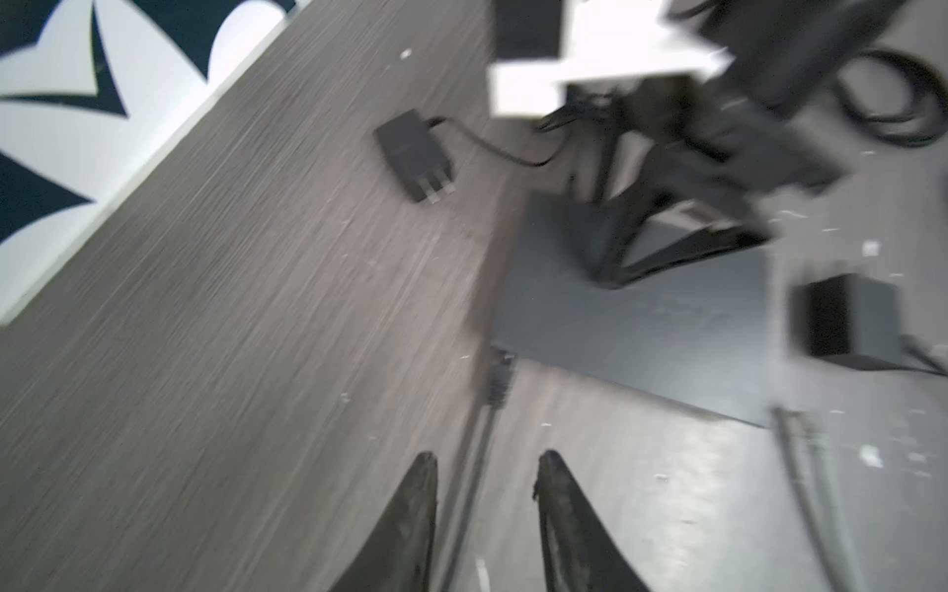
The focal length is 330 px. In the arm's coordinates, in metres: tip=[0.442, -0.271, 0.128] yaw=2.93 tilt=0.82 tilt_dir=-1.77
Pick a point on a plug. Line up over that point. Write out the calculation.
Plug: at (416, 157)
Going straight down, the gripper lands at: (484, 443)
Gap right in the image ≈ -0.045 m
Gap up in the image ≈ 0.171 m
Image right, in the arm's axes = (cos(yaw), sin(yaw)) = (cos(2.93), sin(2.93)) = (-0.978, 0.210)
Image up, in the arm's axes = (-sin(yaw), cos(yaw)) = (-0.210, -0.978)
Move = gap right × image right + gap up × image up = -0.045 × (-0.978, 0.210) + 0.171 × (-0.210, -0.978) = (0.008, -0.177) m
Goal = tip + move = (0.442, -0.271) + (0.008, -0.177) = (0.450, -0.448) m
Length of the move = √(0.008² + (-0.177)²) = 0.177 m
Already lined up (within 0.02 m)? 0.177 ≥ 0.02, so no
